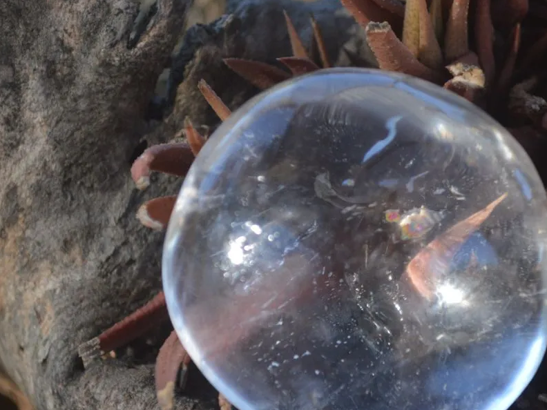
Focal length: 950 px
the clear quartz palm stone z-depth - 0.11 m.
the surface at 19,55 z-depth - 0.14 m.
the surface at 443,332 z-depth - 0.11 m.
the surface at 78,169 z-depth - 0.14 m.
